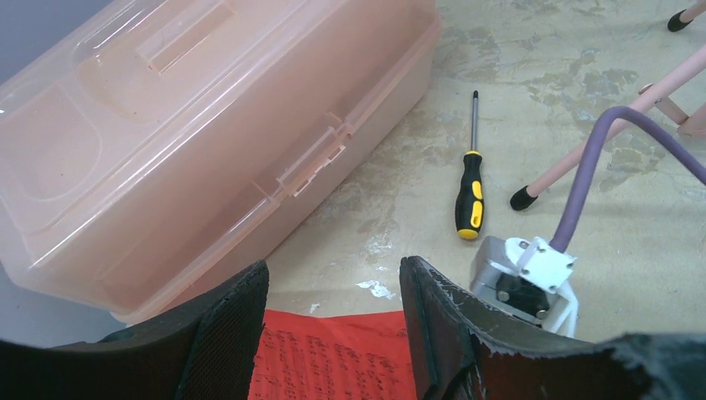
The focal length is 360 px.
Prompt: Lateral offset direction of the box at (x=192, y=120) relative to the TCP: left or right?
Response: Looks like left.

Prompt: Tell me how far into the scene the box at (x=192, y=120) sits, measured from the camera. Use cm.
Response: The depth is 24.8 cm.

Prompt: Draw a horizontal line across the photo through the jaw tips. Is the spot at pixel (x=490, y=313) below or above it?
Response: The spot at pixel (x=490, y=313) appears below the jaw tips in the photo.

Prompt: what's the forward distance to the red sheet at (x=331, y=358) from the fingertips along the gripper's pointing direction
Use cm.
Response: Something like 4.6 cm.

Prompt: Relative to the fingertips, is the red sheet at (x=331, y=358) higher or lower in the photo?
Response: In the photo, the red sheet at (x=331, y=358) appears lower than the fingertips.

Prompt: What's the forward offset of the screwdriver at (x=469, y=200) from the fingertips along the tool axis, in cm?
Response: 17.3 cm from the fingertips.

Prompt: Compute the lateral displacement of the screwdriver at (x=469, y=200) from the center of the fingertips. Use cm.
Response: 12.4 cm to the right or so.

